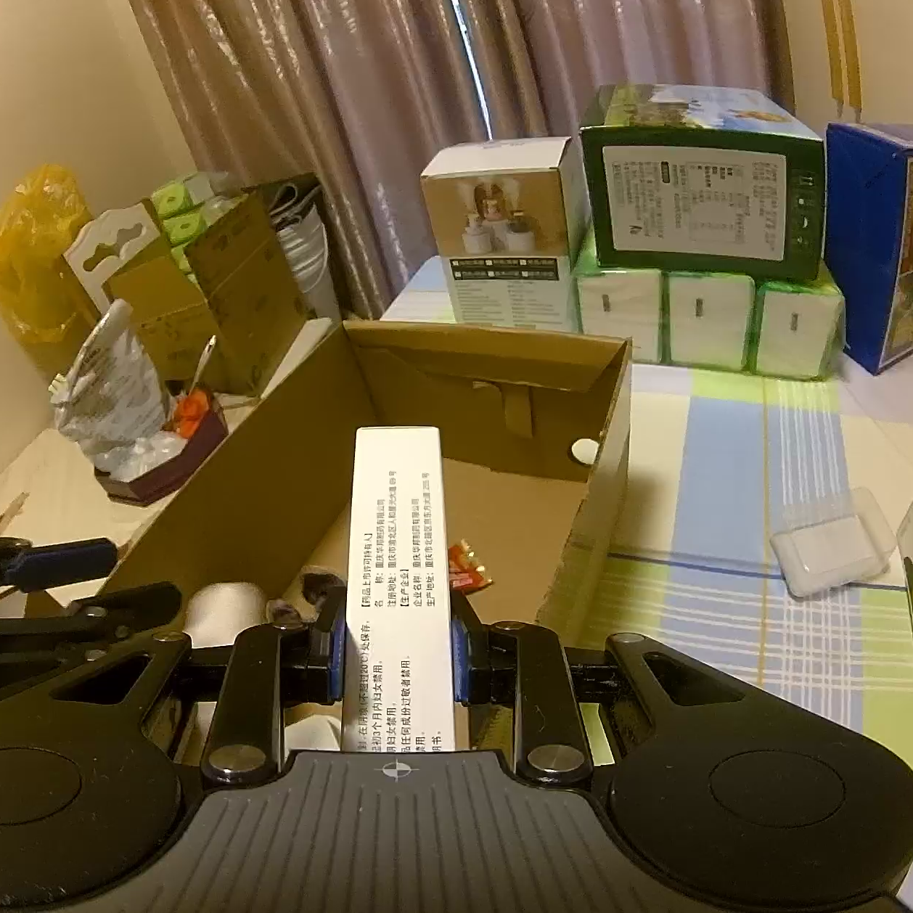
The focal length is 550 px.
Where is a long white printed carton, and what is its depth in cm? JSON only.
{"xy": [398, 587], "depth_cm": 12.5}
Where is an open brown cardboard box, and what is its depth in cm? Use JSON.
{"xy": [604, 435], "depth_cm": 24.5}
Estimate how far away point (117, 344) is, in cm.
100.5
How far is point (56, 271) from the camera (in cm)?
114.4
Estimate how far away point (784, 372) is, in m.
0.402
